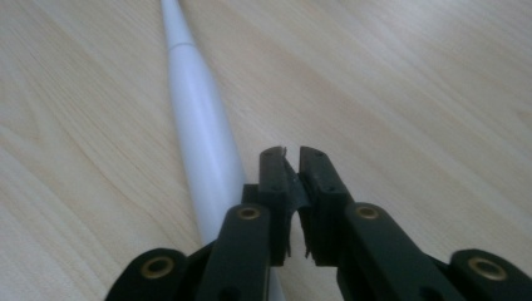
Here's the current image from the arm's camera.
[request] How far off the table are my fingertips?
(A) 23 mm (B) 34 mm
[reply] (A) 23 mm
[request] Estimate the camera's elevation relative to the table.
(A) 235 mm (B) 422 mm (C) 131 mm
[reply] (C) 131 mm
